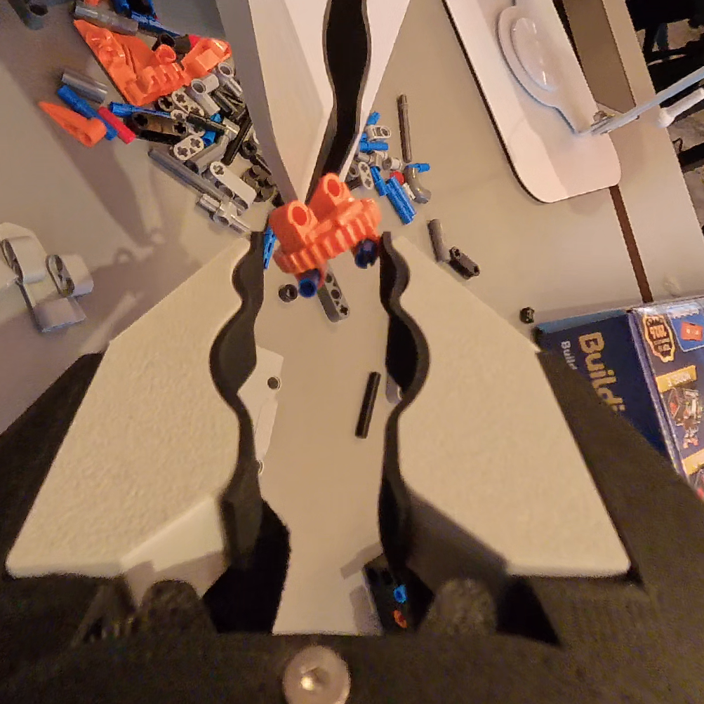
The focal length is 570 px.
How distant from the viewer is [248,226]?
0.238m

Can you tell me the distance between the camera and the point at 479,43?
0.388 metres

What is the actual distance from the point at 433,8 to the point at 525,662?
409 millimetres

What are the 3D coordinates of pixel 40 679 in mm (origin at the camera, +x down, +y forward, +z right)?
(28, 52, -27)

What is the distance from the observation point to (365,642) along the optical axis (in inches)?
2.19

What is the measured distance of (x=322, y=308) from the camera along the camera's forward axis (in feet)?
0.835

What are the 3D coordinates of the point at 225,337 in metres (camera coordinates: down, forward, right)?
(-0.003, 0.096, -0.022)

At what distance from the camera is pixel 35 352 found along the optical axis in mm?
177

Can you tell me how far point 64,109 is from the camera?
19.1 centimetres

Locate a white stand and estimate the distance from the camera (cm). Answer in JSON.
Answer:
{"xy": [546, 85], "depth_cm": 41.9}

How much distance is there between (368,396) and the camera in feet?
0.841

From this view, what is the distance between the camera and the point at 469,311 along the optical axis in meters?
0.105
